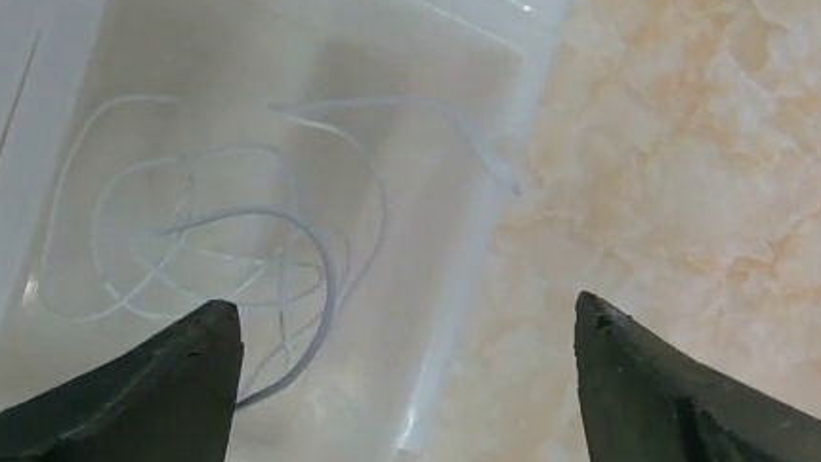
Does the white divided tray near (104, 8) lie left or right of the jaws?
Left
tcp to the white divided tray along the approach axis, how far
A rough figure will do. Spell it out.
Fifty-eight millimetres
